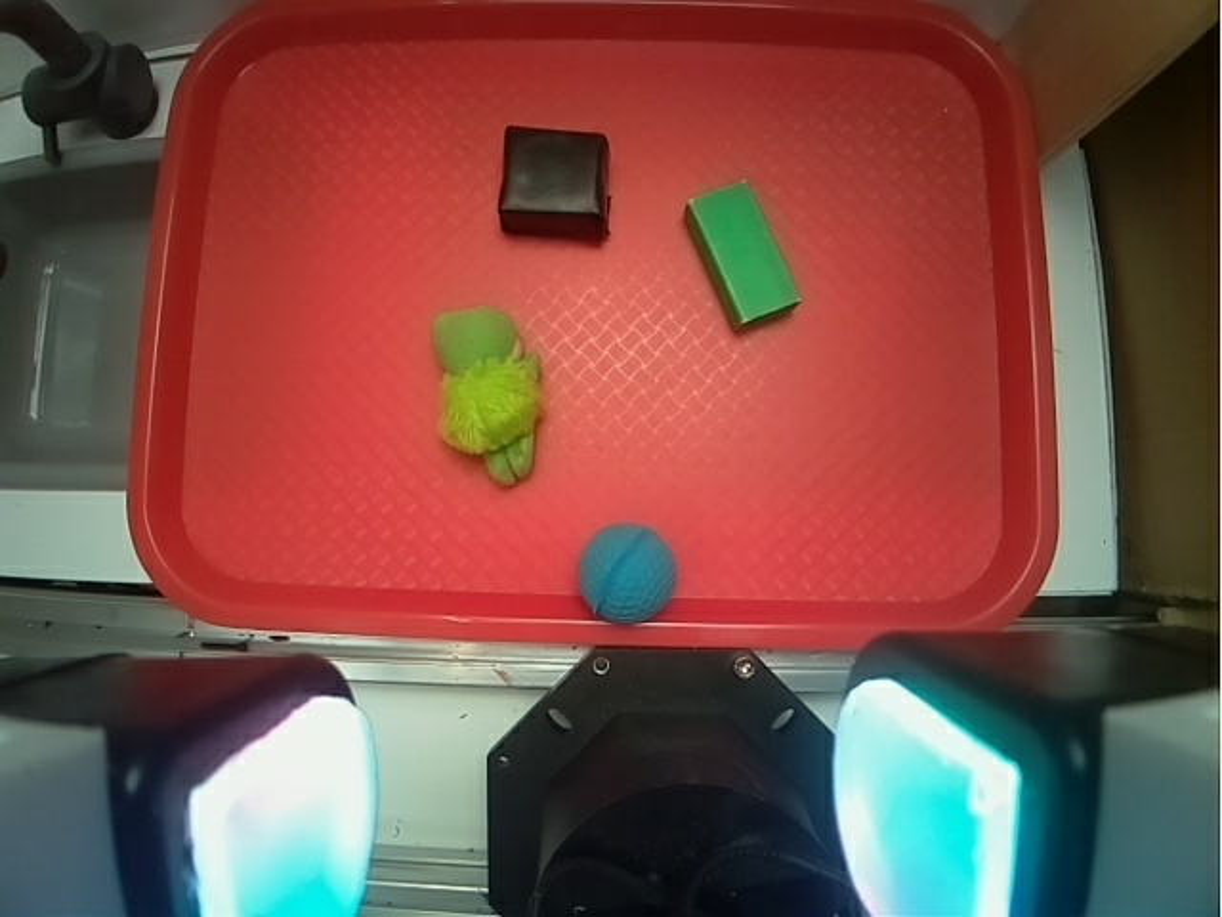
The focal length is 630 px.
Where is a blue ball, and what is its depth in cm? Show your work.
Location: (625, 568)
Edge pixels: (627, 524), (627, 621)
Size in the image = 621 - 524 = 97 px
True size: about 3.9 cm
Depth = focal length * true size / size in the image = 630 * 3.9 / 97 = 25.3 cm
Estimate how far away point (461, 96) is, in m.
0.290
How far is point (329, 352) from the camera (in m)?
0.284
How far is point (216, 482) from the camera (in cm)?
28.0
